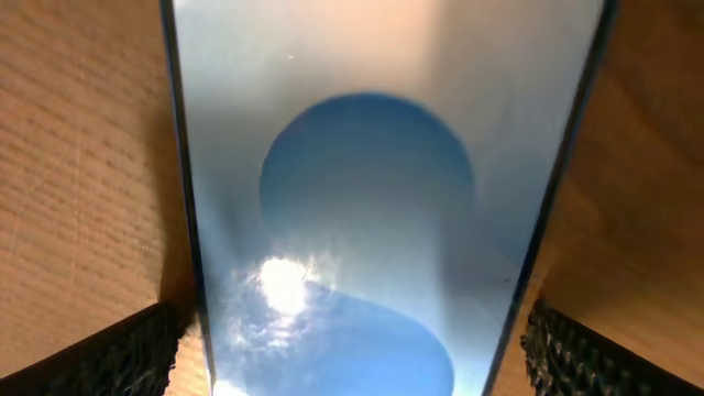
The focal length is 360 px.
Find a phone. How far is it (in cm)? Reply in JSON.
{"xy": [377, 113], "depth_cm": 6.9}
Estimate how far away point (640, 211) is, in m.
0.083
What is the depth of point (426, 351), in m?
0.094
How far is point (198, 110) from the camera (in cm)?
7.1
